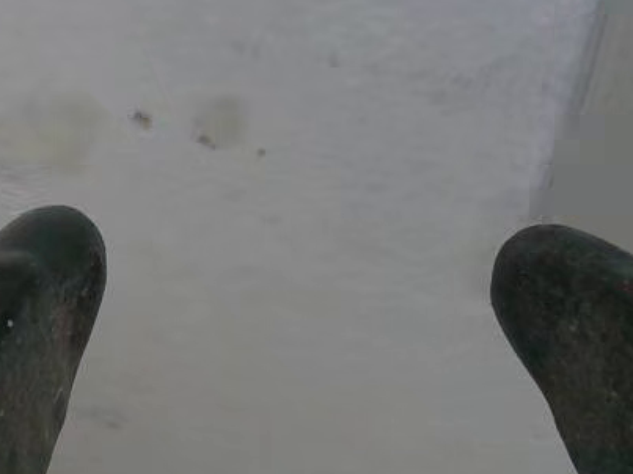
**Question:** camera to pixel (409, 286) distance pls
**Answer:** 292 mm.

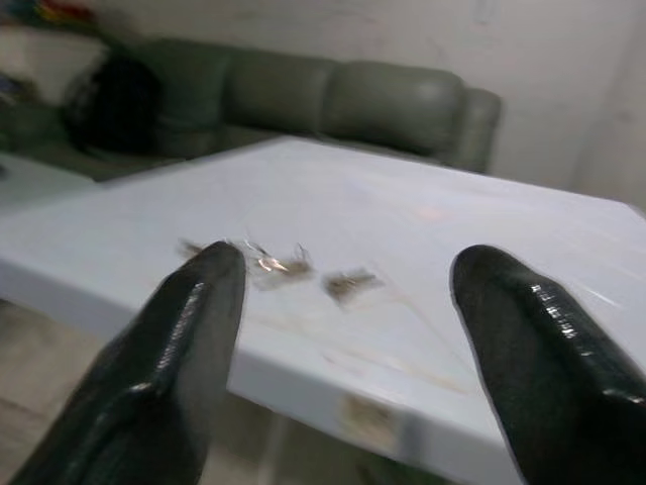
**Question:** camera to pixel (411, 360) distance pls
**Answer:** 282 mm.

